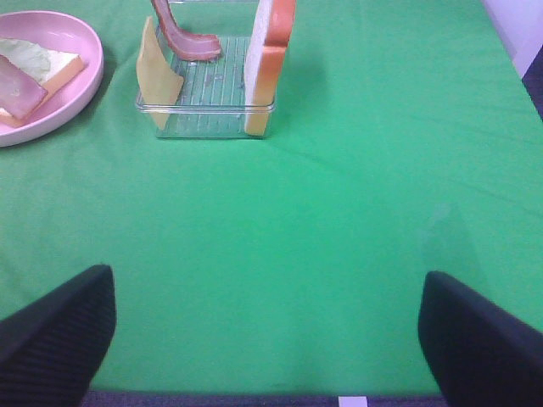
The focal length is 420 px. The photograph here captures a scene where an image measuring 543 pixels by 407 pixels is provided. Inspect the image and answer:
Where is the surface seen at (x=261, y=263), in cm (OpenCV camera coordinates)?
(-0.8, 6.3, 35.4)

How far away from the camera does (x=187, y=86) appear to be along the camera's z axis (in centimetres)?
47.6

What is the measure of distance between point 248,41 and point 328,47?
9.9cm

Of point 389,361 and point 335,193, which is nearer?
point 389,361

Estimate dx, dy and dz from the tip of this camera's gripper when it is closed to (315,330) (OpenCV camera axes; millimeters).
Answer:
(33, 77, 203)

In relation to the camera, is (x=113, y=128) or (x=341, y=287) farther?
(x=113, y=128)

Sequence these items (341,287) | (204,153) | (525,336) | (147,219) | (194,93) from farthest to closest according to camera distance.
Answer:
1. (194,93)
2. (204,153)
3. (147,219)
4. (341,287)
5. (525,336)

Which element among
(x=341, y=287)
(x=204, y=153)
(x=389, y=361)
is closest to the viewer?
(x=389, y=361)

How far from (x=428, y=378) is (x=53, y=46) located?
52.4cm

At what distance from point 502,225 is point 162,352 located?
30.2 centimetres

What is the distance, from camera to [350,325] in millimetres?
326

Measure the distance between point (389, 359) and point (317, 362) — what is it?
52mm

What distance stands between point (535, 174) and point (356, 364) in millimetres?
253

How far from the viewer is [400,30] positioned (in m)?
0.535

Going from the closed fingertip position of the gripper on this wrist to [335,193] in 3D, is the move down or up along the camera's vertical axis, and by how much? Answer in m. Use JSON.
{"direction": "up", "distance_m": 0.026}

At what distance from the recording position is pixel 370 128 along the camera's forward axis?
1.443 ft

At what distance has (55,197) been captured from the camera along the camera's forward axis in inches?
15.47

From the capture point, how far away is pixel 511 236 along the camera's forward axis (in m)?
0.368

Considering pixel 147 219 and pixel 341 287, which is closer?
pixel 341 287

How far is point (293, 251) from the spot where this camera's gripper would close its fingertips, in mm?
242

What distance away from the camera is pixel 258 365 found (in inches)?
12.20

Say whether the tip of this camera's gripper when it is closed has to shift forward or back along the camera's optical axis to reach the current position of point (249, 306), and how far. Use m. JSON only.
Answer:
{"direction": "forward", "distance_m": 0.214}

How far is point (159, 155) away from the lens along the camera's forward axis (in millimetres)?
421

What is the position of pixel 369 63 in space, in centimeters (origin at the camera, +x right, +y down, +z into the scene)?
(11.5, -14.7, 50.0)

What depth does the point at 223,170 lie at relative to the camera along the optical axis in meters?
0.409

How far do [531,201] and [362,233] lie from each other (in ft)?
0.523

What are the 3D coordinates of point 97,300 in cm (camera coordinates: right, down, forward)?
(-4.3, 2.8, 10.6)
